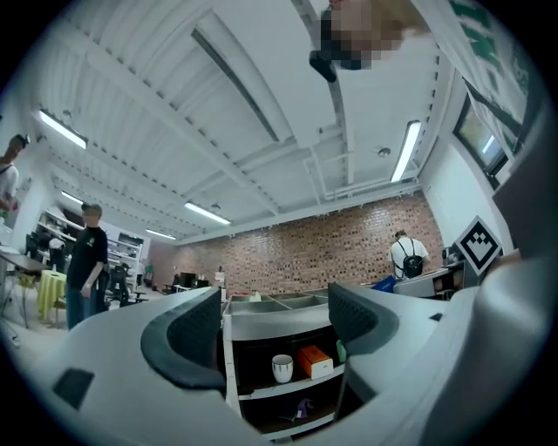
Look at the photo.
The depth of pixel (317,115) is 1.09 m.
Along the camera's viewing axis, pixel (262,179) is 2.51 m out.
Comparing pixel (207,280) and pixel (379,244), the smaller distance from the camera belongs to pixel (379,244).
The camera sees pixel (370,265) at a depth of 2.11 m.
